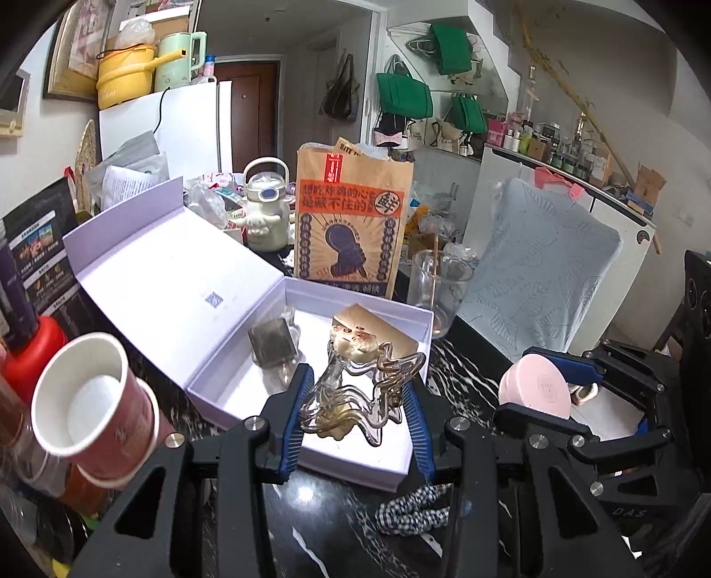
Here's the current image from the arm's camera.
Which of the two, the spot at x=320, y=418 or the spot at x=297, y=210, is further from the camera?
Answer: the spot at x=297, y=210
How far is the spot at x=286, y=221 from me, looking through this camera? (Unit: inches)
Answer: approximately 20.8 inches
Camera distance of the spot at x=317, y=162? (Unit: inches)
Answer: approximately 11.9 inches
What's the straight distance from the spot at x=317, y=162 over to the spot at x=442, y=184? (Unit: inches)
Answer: approximately 85.6 inches
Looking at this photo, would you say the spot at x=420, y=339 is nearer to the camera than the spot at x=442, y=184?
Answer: yes
